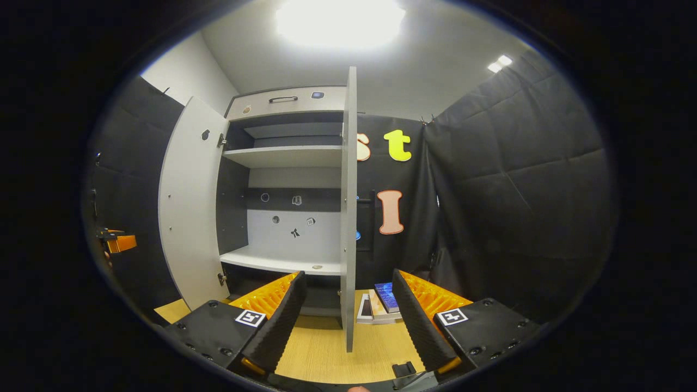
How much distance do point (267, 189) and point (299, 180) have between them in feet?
0.554

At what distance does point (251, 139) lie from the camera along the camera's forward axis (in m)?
0.733

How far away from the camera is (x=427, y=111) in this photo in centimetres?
119.3

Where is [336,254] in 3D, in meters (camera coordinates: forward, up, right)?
(0.736, -0.273, -0.054)

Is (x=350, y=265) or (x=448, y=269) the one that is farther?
(x=448, y=269)

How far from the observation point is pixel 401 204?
1.125 m

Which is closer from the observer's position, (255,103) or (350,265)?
(350,265)

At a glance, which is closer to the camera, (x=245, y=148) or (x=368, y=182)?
(x=245, y=148)

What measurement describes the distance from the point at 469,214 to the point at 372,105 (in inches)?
45.60

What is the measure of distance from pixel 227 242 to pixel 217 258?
0.106 m

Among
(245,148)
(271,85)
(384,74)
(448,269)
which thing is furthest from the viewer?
(271,85)

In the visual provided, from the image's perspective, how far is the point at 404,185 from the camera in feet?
3.743

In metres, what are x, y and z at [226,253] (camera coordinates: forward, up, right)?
(0.553, -0.247, -0.497)

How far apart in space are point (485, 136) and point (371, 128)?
823mm

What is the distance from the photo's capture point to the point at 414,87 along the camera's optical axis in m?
1.168

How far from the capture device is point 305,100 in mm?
530

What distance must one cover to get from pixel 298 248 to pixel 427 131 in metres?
1.231

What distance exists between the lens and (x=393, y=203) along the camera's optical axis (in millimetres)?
1122

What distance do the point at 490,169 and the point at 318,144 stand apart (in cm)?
82.3

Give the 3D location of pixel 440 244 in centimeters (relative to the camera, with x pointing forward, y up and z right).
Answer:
(98.8, -32.8, 58.5)

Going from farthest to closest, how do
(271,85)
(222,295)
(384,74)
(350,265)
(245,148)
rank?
(271,85)
(384,74)
(245,148)
(222,295)
(350,265)

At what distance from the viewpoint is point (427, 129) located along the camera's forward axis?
1131 millimetres

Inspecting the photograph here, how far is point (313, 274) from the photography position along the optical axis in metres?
0.514
